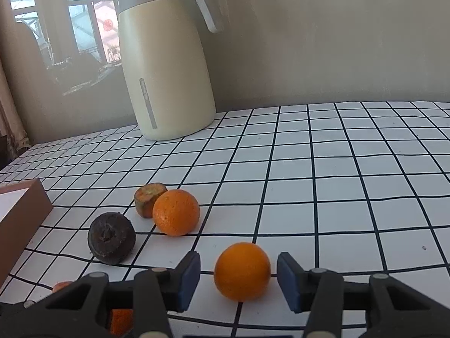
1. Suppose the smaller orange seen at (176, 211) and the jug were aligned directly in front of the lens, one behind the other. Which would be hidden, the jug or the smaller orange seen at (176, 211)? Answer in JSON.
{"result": "the jug"}
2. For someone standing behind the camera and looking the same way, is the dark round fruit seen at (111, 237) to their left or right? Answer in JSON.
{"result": "left"}
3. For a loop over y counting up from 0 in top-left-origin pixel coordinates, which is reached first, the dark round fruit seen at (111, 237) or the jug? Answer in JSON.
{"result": "the jug"}
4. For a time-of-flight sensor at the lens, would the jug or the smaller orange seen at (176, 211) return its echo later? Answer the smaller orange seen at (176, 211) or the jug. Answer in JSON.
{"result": "the jug"}
